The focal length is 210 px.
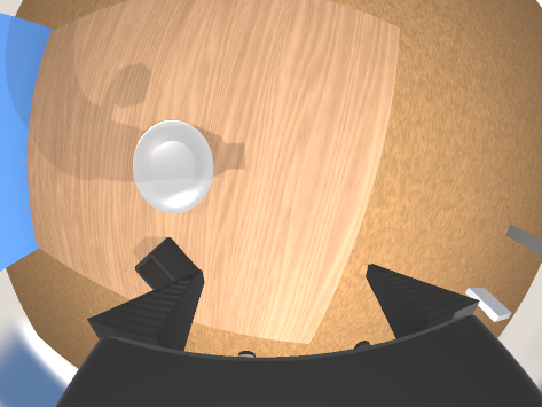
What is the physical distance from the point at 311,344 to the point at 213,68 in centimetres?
177.9

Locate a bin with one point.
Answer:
(167, 260)

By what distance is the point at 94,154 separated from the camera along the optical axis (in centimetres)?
37.4

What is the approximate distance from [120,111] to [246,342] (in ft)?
5.47

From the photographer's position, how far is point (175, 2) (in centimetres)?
28.7

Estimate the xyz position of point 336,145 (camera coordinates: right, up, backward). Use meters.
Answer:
(0.117, 0.105, -0.361)

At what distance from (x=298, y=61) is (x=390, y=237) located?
46.40 inches

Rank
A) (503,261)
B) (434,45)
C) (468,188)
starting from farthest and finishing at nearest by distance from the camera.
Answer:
1. (503,261)
2. (468,188)
3. (434,45)

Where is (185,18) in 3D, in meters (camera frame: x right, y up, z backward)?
(-0.175, 0.382, -0.300)

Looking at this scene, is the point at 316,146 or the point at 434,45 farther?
the point at 434,45

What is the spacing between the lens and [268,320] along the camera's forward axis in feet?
1.52

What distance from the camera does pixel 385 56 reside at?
31.1cm

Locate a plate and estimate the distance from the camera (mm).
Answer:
(173, 166), 375 mm

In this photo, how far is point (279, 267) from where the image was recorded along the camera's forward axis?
42.5 cm

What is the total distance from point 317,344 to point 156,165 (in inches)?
66.15

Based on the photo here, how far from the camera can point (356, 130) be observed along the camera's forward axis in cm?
35.3

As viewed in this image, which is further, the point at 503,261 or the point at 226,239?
the point at 503,261

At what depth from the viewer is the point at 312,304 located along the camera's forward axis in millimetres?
448

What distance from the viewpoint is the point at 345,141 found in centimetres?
35.9
